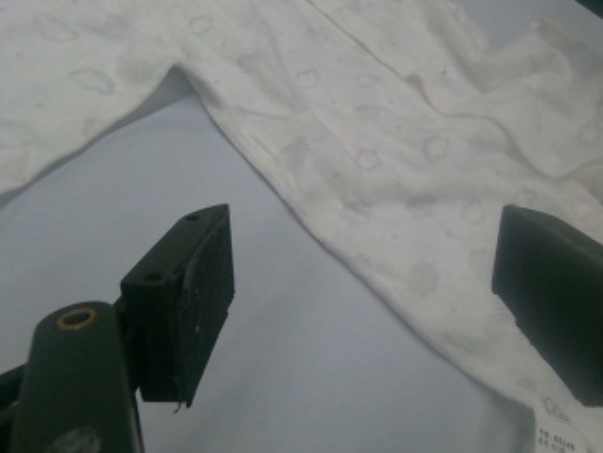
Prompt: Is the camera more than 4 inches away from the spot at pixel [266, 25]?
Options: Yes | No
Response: Yes

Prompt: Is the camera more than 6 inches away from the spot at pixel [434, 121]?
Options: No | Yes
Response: Yes

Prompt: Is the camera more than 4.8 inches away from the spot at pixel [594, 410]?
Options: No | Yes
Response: Yes

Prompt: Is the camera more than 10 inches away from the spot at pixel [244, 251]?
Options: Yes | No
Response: No

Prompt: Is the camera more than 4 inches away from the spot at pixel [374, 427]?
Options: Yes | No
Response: Yes

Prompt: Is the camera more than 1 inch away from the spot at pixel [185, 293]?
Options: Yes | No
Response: Yes

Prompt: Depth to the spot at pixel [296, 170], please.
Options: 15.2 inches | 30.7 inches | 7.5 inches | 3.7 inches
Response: 7.5 inches

